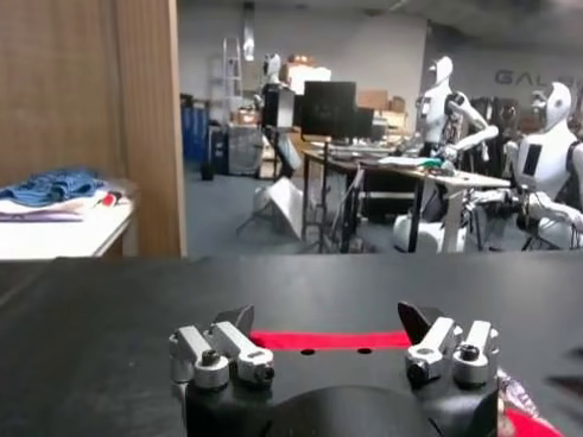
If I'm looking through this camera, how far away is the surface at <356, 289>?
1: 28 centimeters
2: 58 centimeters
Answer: 2
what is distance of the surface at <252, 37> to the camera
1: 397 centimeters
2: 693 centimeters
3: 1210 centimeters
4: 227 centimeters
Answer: 2
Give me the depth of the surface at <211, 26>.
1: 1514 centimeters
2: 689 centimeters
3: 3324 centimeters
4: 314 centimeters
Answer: 2
